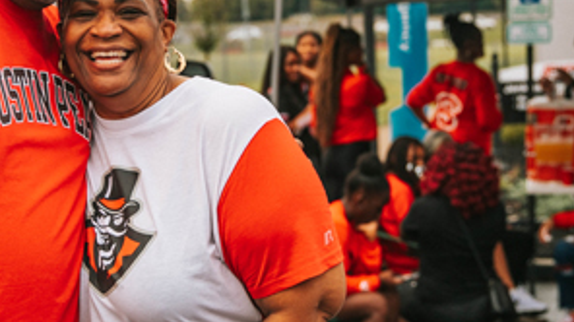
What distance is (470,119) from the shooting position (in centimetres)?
741

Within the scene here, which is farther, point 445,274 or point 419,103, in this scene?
point 419,103

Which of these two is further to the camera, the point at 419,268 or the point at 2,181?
the point at 419,268

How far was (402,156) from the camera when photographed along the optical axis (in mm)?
6818

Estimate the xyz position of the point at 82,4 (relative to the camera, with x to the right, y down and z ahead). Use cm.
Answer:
(-44, -34, 191)

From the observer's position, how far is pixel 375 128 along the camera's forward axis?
7.69 m

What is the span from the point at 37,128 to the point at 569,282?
220 inches

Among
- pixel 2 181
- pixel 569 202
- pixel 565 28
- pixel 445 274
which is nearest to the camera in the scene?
pixel 2 181

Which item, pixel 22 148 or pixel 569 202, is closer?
pixel 22 148

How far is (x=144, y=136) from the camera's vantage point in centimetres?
191

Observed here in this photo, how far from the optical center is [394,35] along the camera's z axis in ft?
32.9

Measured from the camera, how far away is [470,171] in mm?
5575

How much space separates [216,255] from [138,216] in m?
0.18

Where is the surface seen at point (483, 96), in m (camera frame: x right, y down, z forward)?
(1.60, -0.53, 7.31)

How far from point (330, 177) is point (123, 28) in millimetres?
5580

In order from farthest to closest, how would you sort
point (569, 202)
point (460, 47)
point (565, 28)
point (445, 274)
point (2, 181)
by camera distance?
point (565, 28), point (569, 202), point (460, 47), point (445, 274), point (2, 181)

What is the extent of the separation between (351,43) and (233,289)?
559cm

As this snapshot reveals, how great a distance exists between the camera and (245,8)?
39575mm

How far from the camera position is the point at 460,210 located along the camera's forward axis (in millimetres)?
5577

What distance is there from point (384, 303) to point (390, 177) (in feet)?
4.73

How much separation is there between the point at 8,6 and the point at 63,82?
0.67 ft

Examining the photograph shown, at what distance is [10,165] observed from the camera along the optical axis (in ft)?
5.88

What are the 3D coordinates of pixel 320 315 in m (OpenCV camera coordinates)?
(0.07, 0.31, 1.86)
